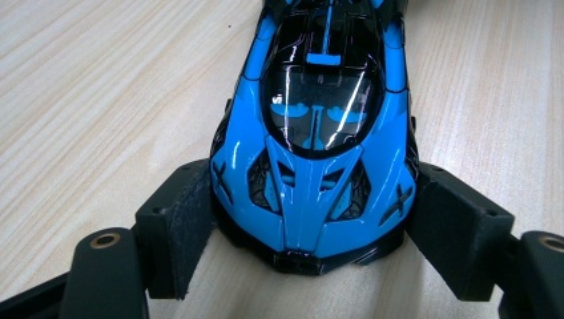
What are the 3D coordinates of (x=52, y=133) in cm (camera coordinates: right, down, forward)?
(-10.7, -1.2, 13.3)

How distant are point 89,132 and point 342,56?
117 millimetres

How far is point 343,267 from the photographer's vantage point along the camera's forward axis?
0.099 metres

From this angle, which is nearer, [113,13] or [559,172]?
[559,172]

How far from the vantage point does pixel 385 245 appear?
0.267 feet

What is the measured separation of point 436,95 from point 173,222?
0.125 meters

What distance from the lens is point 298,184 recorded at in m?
0.081

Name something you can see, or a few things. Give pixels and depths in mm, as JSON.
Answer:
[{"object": "blue toy car", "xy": [319, 133], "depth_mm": 86}]

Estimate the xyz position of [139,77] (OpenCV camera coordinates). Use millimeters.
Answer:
(-73, -42, 147)

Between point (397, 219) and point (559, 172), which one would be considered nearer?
point (397, 219)

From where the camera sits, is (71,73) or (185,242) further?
(71,73)

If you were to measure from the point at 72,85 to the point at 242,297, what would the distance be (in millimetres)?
136

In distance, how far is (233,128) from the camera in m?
0.089

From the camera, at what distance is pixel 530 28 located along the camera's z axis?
150 millimetres

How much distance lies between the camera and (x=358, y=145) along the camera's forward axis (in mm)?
84

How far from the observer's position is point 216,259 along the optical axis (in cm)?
10.3

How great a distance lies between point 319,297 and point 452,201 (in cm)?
5.2

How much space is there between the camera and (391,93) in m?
0.091
